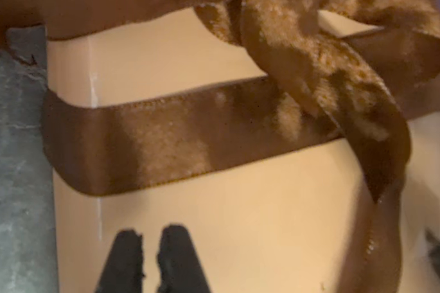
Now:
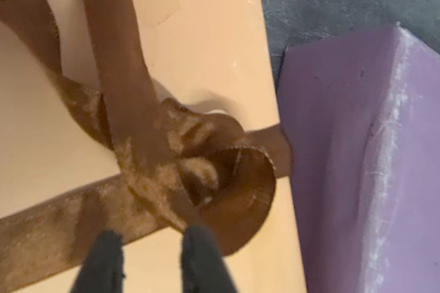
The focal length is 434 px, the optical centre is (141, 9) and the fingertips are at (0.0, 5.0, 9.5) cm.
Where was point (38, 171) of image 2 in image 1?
[179, 57]
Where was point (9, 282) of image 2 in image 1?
[150, 174]
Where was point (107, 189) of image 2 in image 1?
[256, 86]
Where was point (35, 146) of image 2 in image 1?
[174, 30]
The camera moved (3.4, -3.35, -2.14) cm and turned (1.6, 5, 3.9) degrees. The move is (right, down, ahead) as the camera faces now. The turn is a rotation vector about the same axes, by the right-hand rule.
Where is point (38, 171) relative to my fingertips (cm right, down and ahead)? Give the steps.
In image 1: (179, 57)
Lens distortion: small
Without the rotation = (179, 57) rotated by (-1.6, -5, -3.9) degrees = (145, 68)
Shift in x = 145 − 38 = 107 px
Pixels from centre = 145 − 141 = 4 px
Depth = (focal length × move right − pixels from centre × move ahead) ÷ shift = (434 × 3.4 − 4 × (-2.14)) ÷ 107 = (1475.6 − (-8.56)) ÷ 107 = 1484.16 ÷ 107 = 13.9 cm
Right of the camera ≈ -3.3 cm
Down from the camera ≈ 4.9 cm
From the fingertips = (right, down, depth) − fingertips = (-3.3, 4.9, 13.9) − (0.0, 5.0, 9.5) = (-3.3, -0.1, 4.4) cm
Would closing now pinch that exact spot? no
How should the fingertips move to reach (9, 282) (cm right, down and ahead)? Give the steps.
In image 1: (150, 174)
Lens distortion: small
Without the rotation = (150, 174) rotated by (-1.6, -5, -3.9) degrees = (124, 188)
Shift in x = 124 − 9 = 115 px
Pixels from centre = 124 − 141 = -17 px
Depth = (focal length × move right − pixels from centre × move ahead) ÷ shift = (434 × 3.4 − (-17) × (-2.14)) ÷ 115 = (1475.6 − 36.38) ÷ 115 = 1439.22 ÷ 115 = 12.5 cm
Right of the camera ≈ -3.8 cm
Down from the camera ≈ 7.4 cm
From the fingertips = (right, down, depth) − fingertips = (-3.8, 7.4, 12.5) − (0.0, 5.0, 9.5) = (-3.8, 2.4, 3.0) cm
Would closing now pinch that exact spot? no
